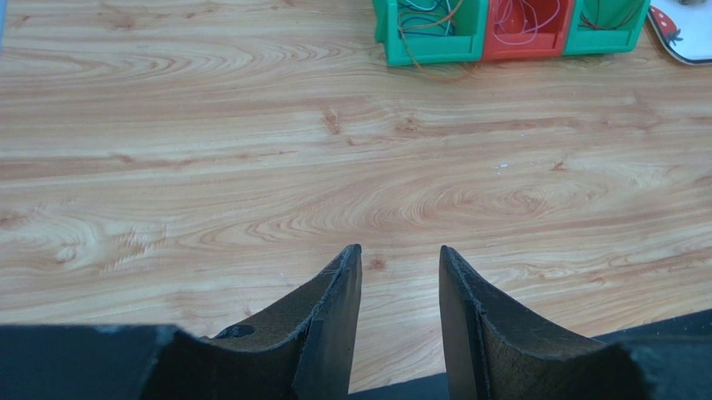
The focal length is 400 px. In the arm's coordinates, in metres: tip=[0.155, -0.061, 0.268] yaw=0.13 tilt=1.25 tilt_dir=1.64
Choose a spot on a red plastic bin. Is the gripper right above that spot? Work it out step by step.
Red plastic bin: pixel (510, 45)
Going straight down, the gripper lands at: (347, 320)
Offset right in the image ≈ 0.181 m
Offset up in the image ≈ 0.336 m
Image right, in the arm's axes = (cos(yaw), sin(yaw)) = (cos(0.13), sin(0.13)) = (0.992, 0.130)
Image up, in the arm's axes = (-sin(yaw), cos(yaw)) = (-0.130, 0.992)
Move = offset right * image right + offset up * image up = 0.181 * (0.992, 0.130) + 0.336 * (-0.130, 0.992) = (0.136, 0.357) m
Target = tip + move = (0.155, -0.061) + (0.136, 0.357) = (0.291, 0.296) m
Distance to move = sqrt(0.136^2 + 0.357^2) = 0.382 m
Lined up (within 0.02 m)? 0.382 >= 0.02, so no
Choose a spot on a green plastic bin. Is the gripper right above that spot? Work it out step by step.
Green plastic bin: pixel (450, 48)
Going straight down, the gripper lands at: (347, 320)
Offset right in the image ≈ 0.100 m
Offset up in the image ≈ 0.316 m
Image right, in the arm's axes = (cos(yaw), sin(yaw)) = (cos(0.13), sin(0.13)) = (0.992, 0.130)
Image up, in the arm's axes = (-sin(yaw), cos(yaw)) = (-0.130, 0.992)
Move = offset right * image right + offset up * image up = 0.100 * (0.992, 0.130) + 0.316 * (-0.130, 0.992) = (0.058, 0.326) m
Target = tip + move = (0.155, -0.061) + (0.058, 0.326) = (0.213, 0.265) m
Distance to move = sqrt(0.058^2 + 0.326^2) = 0.331 m
Lined up (within 0.02 m)? 0.331 >= 0.02, so no
